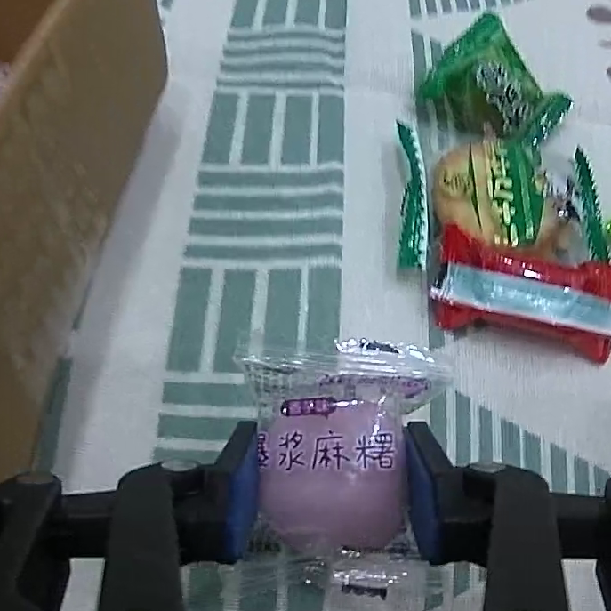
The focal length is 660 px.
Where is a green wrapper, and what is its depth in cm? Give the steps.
Location: (478, 72)
Edge pixels: (447, 47), (538, 144)
Apparent span = √((538 − 447)² + (144 − 47)²) = 133 px
Actual span ≈ 5.4 cm
Distance from the camera = focal length × actual span / apparent span = 660 × 5.4 / 133 = 26.8 cm
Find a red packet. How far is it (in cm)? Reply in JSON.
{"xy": [573, 305], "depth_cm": 21.2}
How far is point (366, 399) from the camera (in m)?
0.138
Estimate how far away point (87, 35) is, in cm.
15.5
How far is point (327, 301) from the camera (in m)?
0.218
